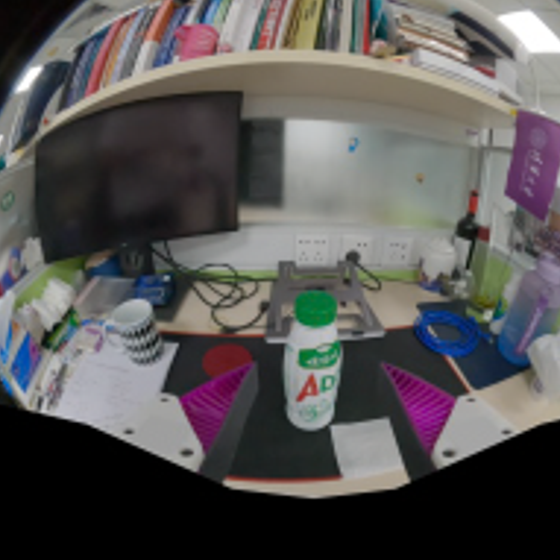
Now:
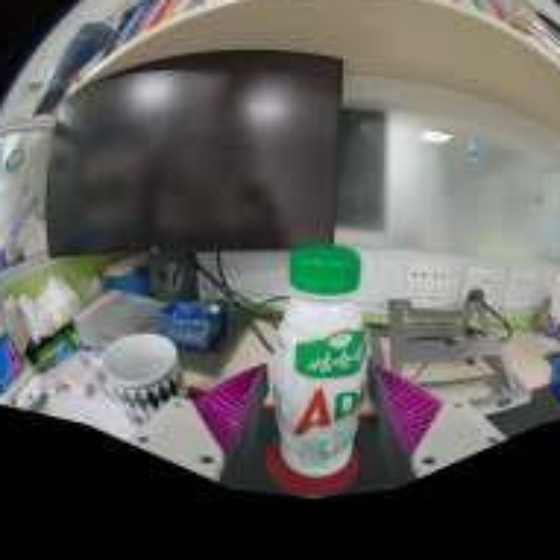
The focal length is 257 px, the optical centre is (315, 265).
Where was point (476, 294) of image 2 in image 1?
[351, 255]
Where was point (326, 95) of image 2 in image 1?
[230, 120]
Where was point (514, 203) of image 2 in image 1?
[393, 182]
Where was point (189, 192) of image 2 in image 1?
[141, 202]
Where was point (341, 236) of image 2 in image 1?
[247, 215]
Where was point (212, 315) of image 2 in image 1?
[166, 282]
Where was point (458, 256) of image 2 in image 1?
[339, 225]
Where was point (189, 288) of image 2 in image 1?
[147, 265]
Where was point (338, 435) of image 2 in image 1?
moved
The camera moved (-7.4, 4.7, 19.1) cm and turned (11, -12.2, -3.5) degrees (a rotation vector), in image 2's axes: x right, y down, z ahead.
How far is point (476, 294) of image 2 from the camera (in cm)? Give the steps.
Same point in image 1: (351, 255)
Lens distortion: too large to triangulate
Estimated depth ~ 41.6 cm
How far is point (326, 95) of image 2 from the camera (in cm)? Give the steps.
Same point in image 1: (230, 120)
Lens distortion: too large to triangulate
Estimated depth ~ 33.0 cm
